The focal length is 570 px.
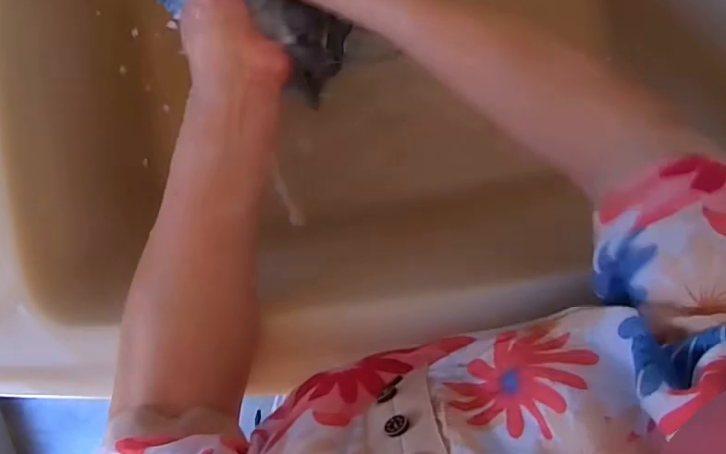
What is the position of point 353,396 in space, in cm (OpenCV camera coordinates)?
(-0.4, 9.2, 29.9)

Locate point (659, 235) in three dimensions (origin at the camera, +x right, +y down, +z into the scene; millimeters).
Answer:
(119, 6, 207)

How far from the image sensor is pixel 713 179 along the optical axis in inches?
8.31

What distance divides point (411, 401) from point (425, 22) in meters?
0.20

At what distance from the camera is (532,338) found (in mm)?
249

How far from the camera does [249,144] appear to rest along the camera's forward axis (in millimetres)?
325

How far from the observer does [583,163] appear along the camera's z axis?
275mm

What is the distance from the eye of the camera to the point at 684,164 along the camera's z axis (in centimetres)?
21.8

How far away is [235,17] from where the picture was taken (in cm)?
32.2

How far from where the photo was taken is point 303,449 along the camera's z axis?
0.24 meters

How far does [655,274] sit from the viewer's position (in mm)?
208

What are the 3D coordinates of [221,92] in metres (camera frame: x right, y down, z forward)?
(-0.082, -0.077, 0.316)

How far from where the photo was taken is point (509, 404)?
0.22 m
